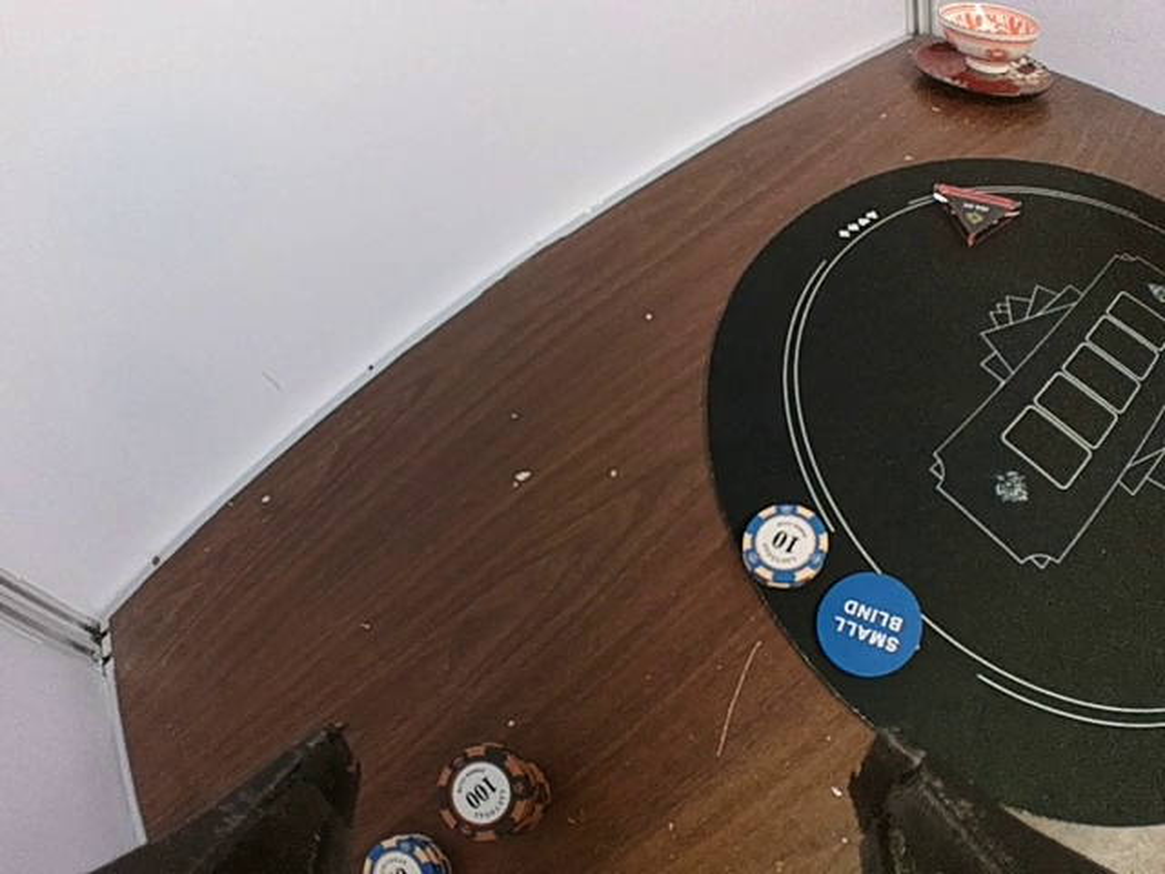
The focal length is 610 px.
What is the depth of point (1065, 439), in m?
0.264
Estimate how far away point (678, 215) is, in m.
0.462
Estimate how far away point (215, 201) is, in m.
0.332
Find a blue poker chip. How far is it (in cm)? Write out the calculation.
Pixel: (787, 538)
Edges: (743, 547), (829, 547)
Size in the image = 829 - 743 = 86 px
Actual size: about 4.0 cm
Depth = focal length * actual size / size in the image = 610 * 4.0 / 86 = 28.4 cm
